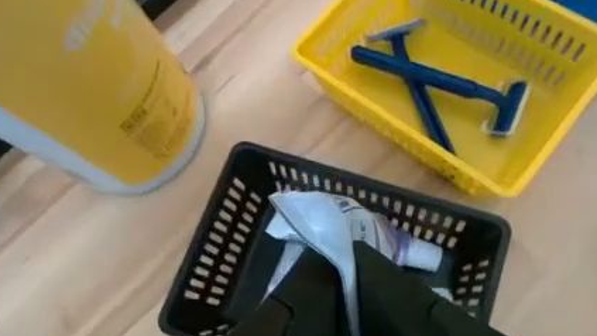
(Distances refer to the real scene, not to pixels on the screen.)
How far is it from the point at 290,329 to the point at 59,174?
1.082 ft

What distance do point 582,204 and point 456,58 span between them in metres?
0.124

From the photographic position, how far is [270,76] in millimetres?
341

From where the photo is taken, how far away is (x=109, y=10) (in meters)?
0.217

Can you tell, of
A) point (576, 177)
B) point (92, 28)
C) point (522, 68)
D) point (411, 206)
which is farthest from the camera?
point (522, 68)

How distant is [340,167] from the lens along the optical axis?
0.307 metres

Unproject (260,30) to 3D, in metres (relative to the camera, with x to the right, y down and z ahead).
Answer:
(-0.029, -0.106, 0.357)

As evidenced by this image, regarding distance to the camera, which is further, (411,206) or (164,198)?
(164,198)

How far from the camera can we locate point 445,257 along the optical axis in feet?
0.863

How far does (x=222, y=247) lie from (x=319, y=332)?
21.2cm

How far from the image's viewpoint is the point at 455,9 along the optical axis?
306mm

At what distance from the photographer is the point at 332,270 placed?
0.088 m

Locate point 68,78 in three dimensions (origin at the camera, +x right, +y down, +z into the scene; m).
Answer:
(-0.104, -0.040, 0.208)

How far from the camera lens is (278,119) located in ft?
1.076

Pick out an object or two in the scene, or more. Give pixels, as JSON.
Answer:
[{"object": "white toiletry tube", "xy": [322, 229]}]

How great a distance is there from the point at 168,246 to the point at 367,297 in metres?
0.252

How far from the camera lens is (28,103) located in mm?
206

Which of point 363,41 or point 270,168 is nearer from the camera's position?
point 270,168
